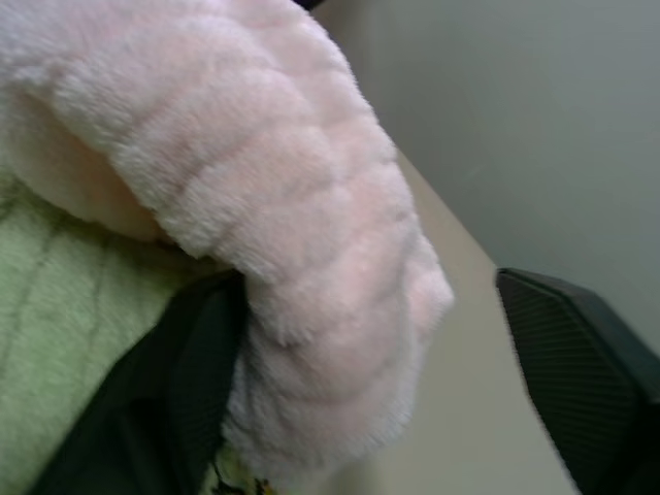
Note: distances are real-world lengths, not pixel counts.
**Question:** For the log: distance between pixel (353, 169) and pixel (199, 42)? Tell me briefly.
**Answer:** I'd say 0.039 m.

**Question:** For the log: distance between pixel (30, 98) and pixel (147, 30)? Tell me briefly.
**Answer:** I'd say 0.029 m.

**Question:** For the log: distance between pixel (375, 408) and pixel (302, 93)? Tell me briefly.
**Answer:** I'd say 0.072 m.

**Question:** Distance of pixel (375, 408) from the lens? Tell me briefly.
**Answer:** Its depth is about 0.085 m.

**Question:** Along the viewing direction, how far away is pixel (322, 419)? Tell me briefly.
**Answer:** Estimated at 0.080 m.

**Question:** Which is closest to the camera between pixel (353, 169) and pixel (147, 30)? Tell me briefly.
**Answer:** Pixel (147, 30) is closest.

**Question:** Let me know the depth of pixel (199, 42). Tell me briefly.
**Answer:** Estimated at 0.072 m.

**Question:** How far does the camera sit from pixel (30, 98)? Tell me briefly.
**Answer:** About 0.077 m from the camera.

